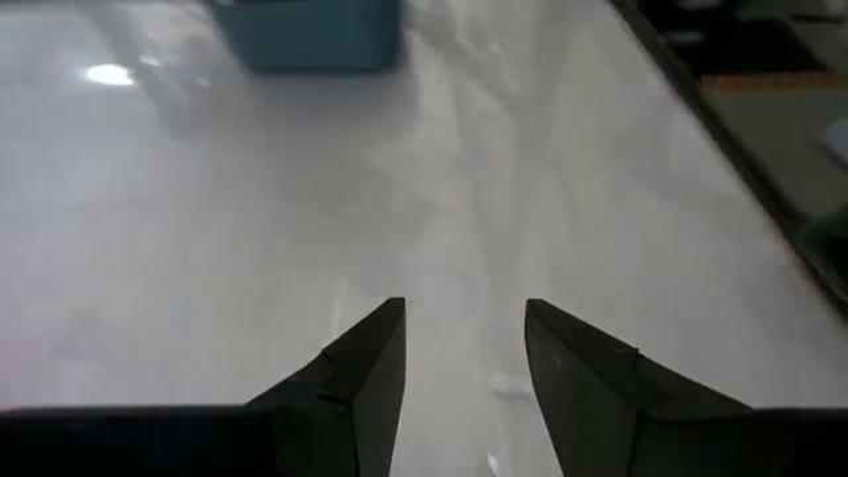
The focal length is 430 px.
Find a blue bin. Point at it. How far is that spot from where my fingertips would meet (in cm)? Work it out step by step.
Where the fingertips would meet: pixel (467, 317), depth ≈ 11.0 cm
Blue bin: pixel (296, 35), depth ≈ 30.6 cm
Forward = object depth - fingertip depth = 30.6 - 11.0 = 19.6 cm
Right of the fingertips ≈ -10.4 cm
Down from the fingertips ≈ -16.8 cm
Total distance = sqrt(forward^2 + right^2 + down^2) = sqrt(19.6^2 + (-10.4)^2 + (-16.8)^2) = 27.8 cm
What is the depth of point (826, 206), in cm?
23.8
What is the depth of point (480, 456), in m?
0.18
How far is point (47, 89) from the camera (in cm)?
33.9
